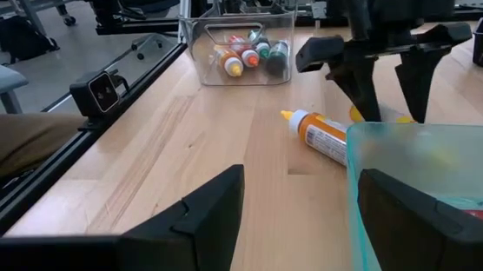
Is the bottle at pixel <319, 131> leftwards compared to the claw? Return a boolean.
false
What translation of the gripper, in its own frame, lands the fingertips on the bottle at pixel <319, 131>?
right 3.3 cm / down 4.9 cm / forward 17.4 cm
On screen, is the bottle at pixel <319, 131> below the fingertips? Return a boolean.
false
